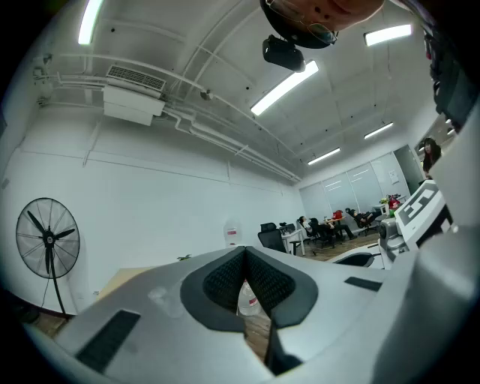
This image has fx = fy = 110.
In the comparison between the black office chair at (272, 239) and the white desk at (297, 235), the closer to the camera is the black office chair.
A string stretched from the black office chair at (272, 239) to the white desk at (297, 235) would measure 176.1 cm.
